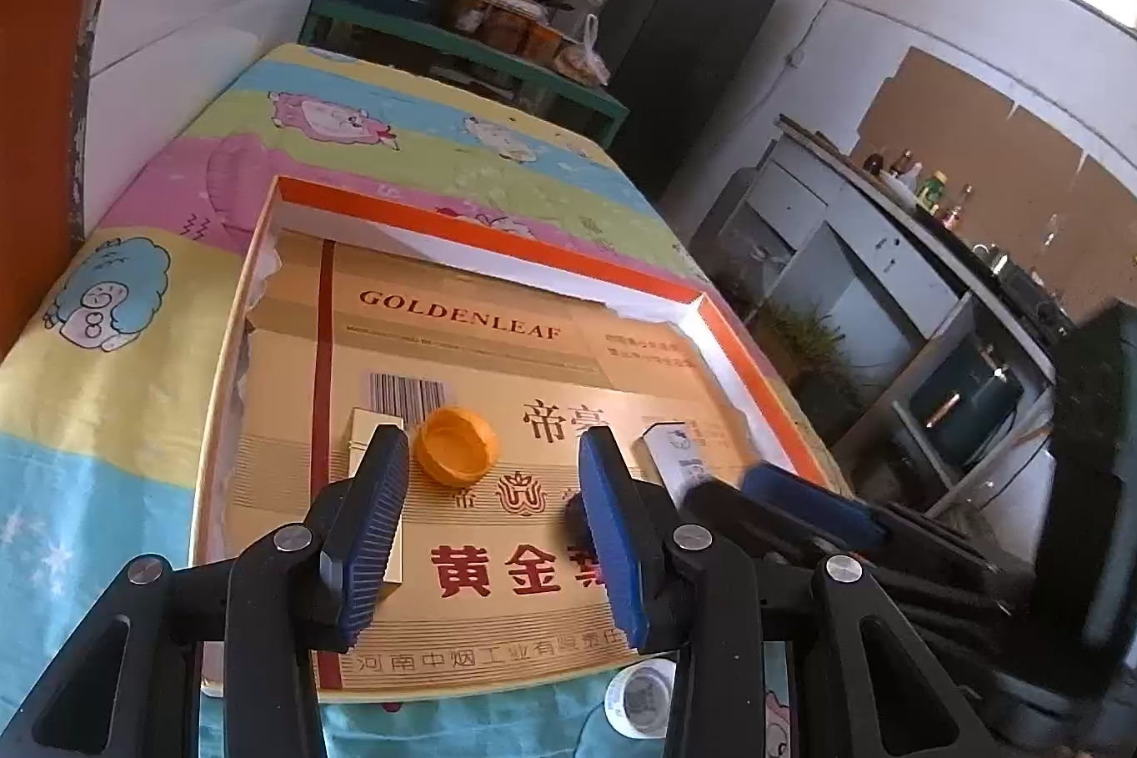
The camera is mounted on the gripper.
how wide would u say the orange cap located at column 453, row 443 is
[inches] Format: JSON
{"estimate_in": 1.2}
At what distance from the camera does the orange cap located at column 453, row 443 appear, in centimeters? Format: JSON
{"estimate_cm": 18.8}
